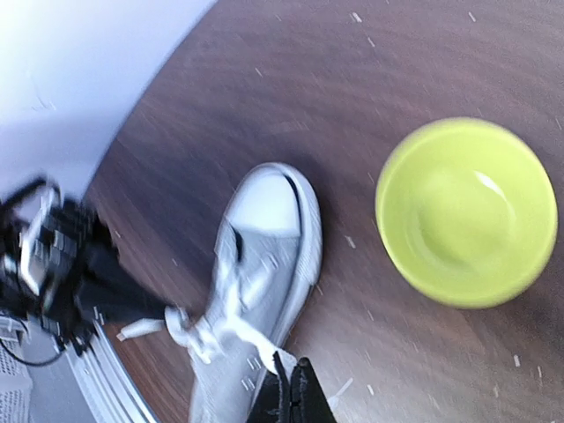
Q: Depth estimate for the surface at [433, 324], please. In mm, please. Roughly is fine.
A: 184 mm
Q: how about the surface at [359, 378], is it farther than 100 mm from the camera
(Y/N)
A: Y
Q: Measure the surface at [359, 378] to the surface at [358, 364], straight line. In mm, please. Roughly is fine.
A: 11 mm
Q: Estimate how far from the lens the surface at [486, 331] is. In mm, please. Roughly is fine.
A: 164 mm
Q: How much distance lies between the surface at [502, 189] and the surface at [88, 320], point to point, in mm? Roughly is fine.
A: 320 mm
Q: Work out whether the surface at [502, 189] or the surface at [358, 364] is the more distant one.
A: The surface at [358, 364]
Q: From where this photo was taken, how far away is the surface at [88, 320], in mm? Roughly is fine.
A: 186 mm
